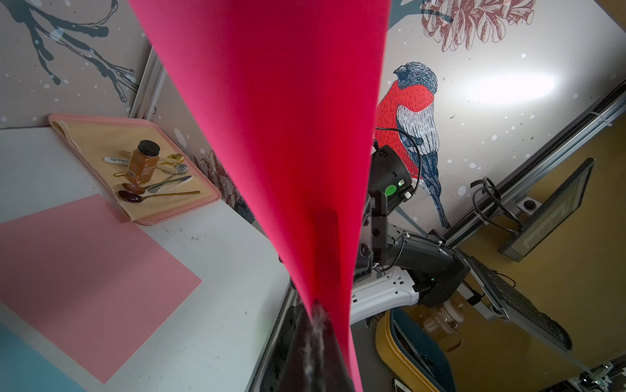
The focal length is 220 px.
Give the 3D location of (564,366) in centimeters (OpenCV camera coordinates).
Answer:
(86.4, 55.7, 74.9)

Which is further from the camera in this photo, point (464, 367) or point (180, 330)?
point (464, 367)

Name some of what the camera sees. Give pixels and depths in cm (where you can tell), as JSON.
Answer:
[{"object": "pale pink sheet", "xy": [85, 271], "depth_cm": 38.5}, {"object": "paper", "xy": [288, 136]}]

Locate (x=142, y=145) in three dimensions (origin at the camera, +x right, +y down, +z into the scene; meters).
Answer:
(-0.409, -0.105, 0.531)

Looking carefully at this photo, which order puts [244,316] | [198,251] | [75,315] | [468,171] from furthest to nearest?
[468,171] > [198,251] > [244,316] > [75,315]

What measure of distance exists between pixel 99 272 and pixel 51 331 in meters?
0.096

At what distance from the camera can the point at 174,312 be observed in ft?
1.397

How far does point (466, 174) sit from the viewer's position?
0.620 meters

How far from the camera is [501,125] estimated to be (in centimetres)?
56.7

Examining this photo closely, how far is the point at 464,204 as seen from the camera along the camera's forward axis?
25.39 inches

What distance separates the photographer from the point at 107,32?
56.8 centimetres

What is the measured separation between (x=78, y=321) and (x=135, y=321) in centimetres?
7.2

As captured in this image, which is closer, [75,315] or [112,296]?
[75,315]

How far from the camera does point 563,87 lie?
0.517 meters

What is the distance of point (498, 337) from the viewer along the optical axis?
0.745 metres

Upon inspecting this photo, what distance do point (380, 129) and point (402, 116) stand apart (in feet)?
0.209

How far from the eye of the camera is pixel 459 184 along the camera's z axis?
632 millimetres

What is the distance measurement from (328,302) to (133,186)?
660 millimetres
